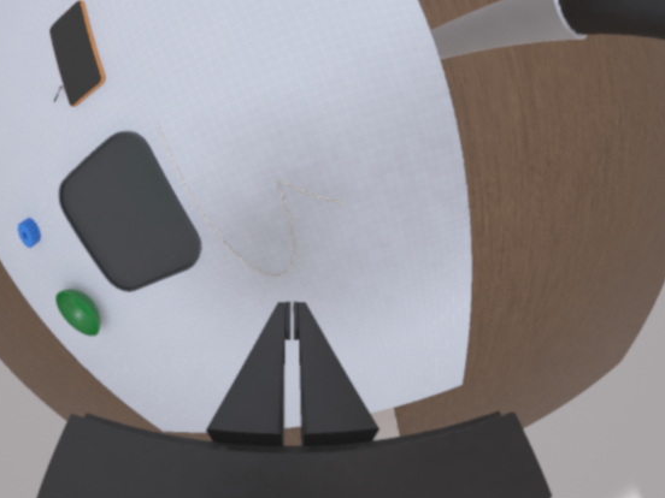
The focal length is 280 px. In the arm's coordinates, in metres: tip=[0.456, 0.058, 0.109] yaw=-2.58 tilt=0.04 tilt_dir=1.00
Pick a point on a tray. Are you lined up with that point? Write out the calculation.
Tray: at (129, 214)
Going straight down, the gripper lands at: (298, 182)
Error right in the image ~ -0.227 m
Error up in the image ~ -0.036 m
Image right, in the arm's axes = (cos(yaw), sin(yaw)) = (cos(-2.58), sin(-2.58)) = (-0.846, -0.533)
Image up, in the arm's axes = (-sin(yaw), cos(yaw)) = (0.533, -0.846)
Move = error right * image right + error up * image up = -0.227 * (-0.846, -0.533) + (-0.036) * (0.533, -0.846) = (0.173, 0.151) m
Goal = tip + move = (0.456, 0.058) + (0.173, 0.151) = (0.629, 0.209) m
Distance to move = sqrt(0.173**2 + 0.151**2) = 0.230 m
Lined up (within 0.02 m)? 0.230 >= 0.02, so no
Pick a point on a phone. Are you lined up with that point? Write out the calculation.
Phone: at (76, 54)
Going straight down, the gripper lands at: (298, 182)
Error right in the image ~ -0.281 m
Error up in the image ~ 0.195 m
Image right, in the arm's axes = (cos(yaw), sin(yaw)) = (cos(-2.58), sin(-2.58)) = (-0.846, -0.533)
Image up, in the arm's axes = (-sin(yaw), cos(yaw)) = (0.533, -0.846)
Move = error right * image right + error up * image up = -0.281 * (-0.846, -0.533) + 0.195 * (0.533, -0.846) = (0.342, -0.015) m
Goal = tip + move = (0.456, 0.058) + (0.342, -0.015) = (0.798, 0.043) m
Distance to move = sqrt(0.342**2 + (-0.015)**2) = 0.342 m
Lined up (within 0.02 m)? 0.342 >= 0.02, so no
